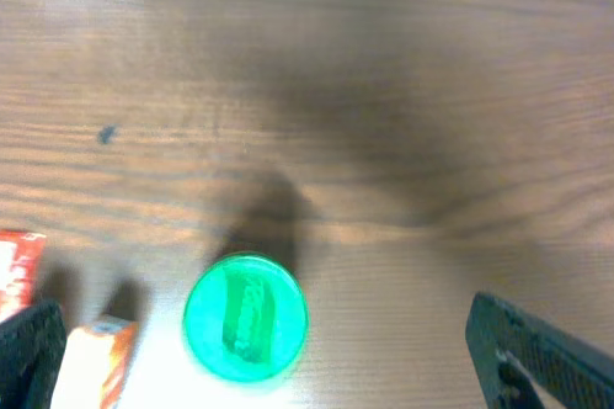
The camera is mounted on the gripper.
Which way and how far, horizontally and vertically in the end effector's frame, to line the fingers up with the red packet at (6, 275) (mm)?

left by 176; down by 100

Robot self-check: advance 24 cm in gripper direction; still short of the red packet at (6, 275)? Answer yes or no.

No

